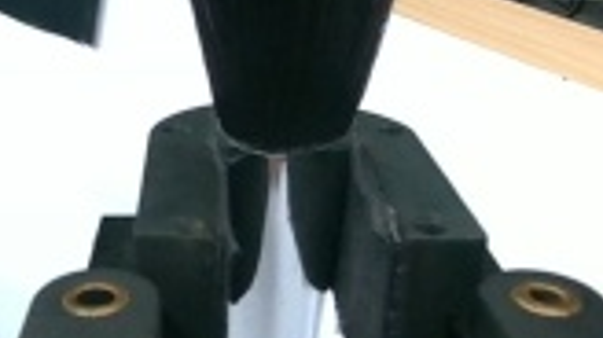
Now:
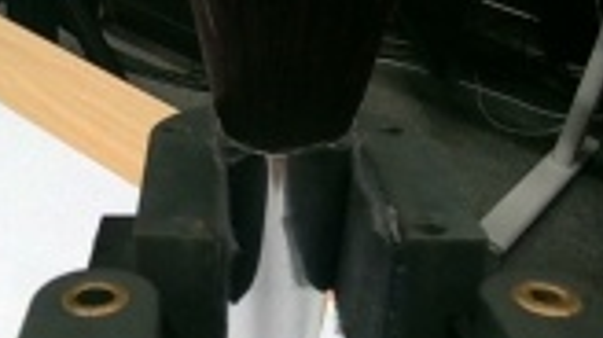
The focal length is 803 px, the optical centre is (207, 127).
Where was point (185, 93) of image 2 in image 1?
hidden
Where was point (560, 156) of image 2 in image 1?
out of view
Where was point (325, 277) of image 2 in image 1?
on the gripper
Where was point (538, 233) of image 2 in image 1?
out of view
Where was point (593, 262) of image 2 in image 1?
out of view
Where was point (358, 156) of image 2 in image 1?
on the gripper
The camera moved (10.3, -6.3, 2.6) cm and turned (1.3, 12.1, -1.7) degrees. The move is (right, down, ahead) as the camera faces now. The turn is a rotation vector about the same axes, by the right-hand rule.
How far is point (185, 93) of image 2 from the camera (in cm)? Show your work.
Same point in image 1: hidden, so can't triangulate
Depth: about 173.0 cm
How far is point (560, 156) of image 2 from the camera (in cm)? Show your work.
Same point in image 1: out of view, so can't triangulate
Depth: about 160.8 cm
